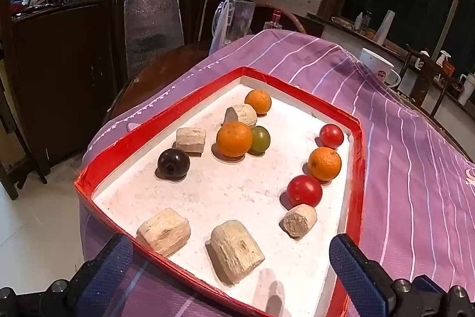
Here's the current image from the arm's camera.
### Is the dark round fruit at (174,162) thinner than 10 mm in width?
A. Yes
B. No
B. No

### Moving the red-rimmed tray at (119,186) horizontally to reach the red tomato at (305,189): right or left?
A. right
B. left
A. right

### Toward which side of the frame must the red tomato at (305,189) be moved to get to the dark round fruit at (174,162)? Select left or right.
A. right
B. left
B. left

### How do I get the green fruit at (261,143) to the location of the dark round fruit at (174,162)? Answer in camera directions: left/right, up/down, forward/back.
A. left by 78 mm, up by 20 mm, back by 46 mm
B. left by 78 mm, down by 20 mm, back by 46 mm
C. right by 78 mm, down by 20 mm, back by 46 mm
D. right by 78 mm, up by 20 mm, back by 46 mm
B. left by 78 mm, down by 20 mm, back by 46 mm

